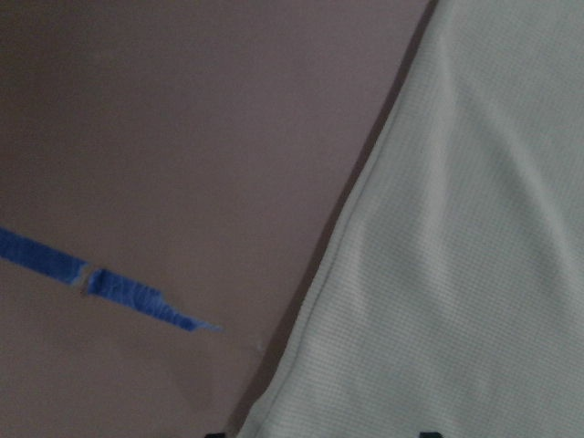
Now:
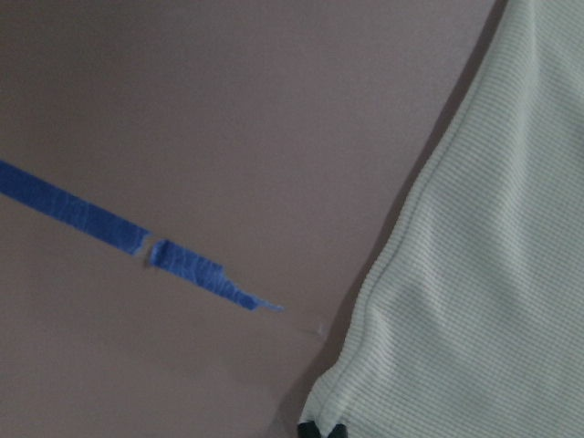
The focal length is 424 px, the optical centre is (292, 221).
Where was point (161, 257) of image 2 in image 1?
[99, 286]
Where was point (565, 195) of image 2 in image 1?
[484, 214]
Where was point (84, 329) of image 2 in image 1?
[22, 360]
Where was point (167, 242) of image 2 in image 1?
[104, 271]
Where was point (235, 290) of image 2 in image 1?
[174, 313]
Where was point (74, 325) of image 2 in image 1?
[12, 356]
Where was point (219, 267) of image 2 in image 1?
[157, 292]
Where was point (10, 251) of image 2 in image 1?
out of view
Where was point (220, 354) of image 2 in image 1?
[160, 378]
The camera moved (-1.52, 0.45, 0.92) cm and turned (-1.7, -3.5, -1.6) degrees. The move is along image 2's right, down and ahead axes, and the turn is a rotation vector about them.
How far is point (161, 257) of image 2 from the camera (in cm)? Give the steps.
Match in image 1: (99, 286)
Lens distortion: small
With the camera's turn undone = (99, 286) rotated by (1.7, 3.5, 1.6) degrees = (129, 267)
Shift in x = 129 - 161 = -32 px
Pixels from centre = 129 - 292 = -163 px
Depth = (focal length * move right - pixels from centre * move ahead) / shift = (424 * (-1.52) - (-163) * 0.92) / (-32) = (-644.48 - (-149.96)) / (-32) = -494.52 / (-32) = 15.5 cm
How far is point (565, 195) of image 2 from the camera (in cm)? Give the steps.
Match in image 1: (484, 214)
Lens distortion: small
With the camera's turn undone = (484, 214) rotated by (1.7, 3.5, 1.6) degrees = (517, 207)
Shift in x = 517 - 565 = -48 px
Pixels from centre = 517 - 292 = 225 px
Depth = (focal length * move right - pixels from centre * move ahead) / shift = (424 * (-1.52) - 225 * 0.92) / (-48) = (-644.48 - 207) / (-48) = -851.48 / (-48) = 17.7 cm
